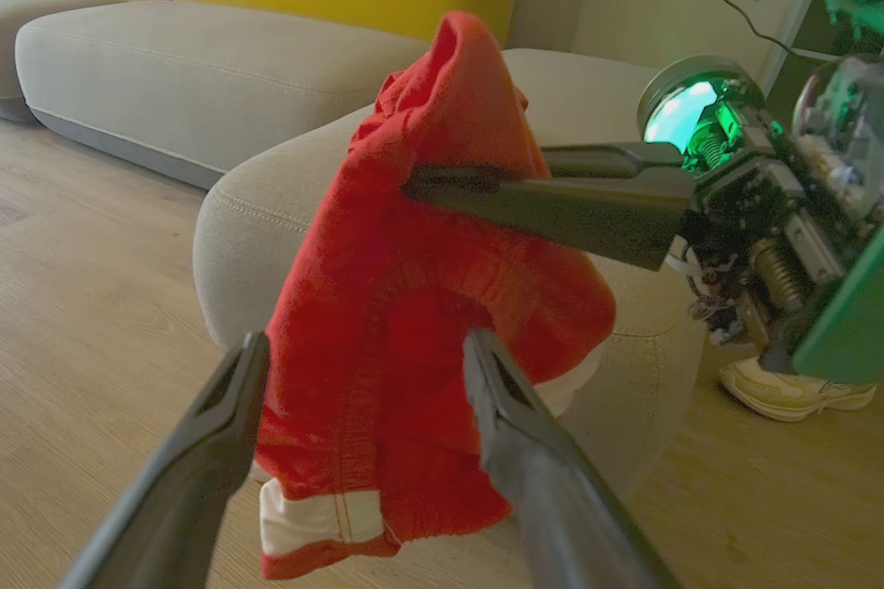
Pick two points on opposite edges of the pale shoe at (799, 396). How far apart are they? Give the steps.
True span ≈ 23.6 cm
Endpoints: (719, 379), (857, 409)
Apparent span = √((857 - 719)² + (409 - 379)²) = 141 px
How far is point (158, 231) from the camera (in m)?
1.106
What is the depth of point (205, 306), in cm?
64.6
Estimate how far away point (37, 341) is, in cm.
81.9
